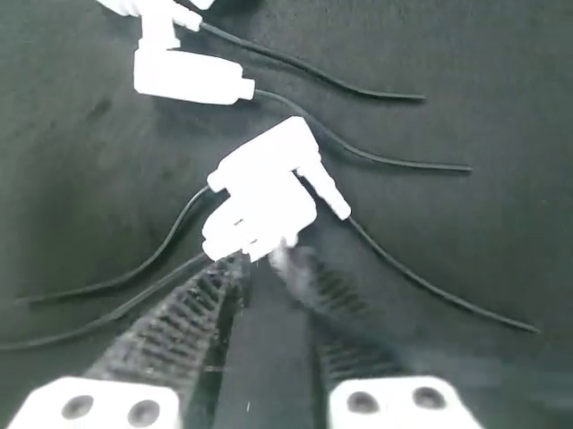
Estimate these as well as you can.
Question: Let me check the distance from the surface at (63, 350) to the long white block located at (187, 79). Give it in inches. Tell me briefly.
Answer: About 6.3 inches.

Question: Could you estimate how far the surface at (63, 350) is from the camera in inches? Answer in a sentence.
Answer: The depth is 8.8 inches.

Question: Which is closest to the camera between the long white block located at (187, 79) and the surface at (545, 200)? Answer in a sentence.
Answer: The long white block located at (187, 79) is nearer the lens.

Question: Camera distance of the surface at (23, 167) in inches? Tell me briefly.
Answer: About 8.8 inches.

Question: Report the depth value at the surface at (273, 359). Give it in inches. Tell me briefly.
Answer: 8.9 inches from the camera.

Question: Tell me the distance from the viewpoint to the surface at (32, 16). Give it in inches. Tell me briefly.
Answer: 8.7 inches.

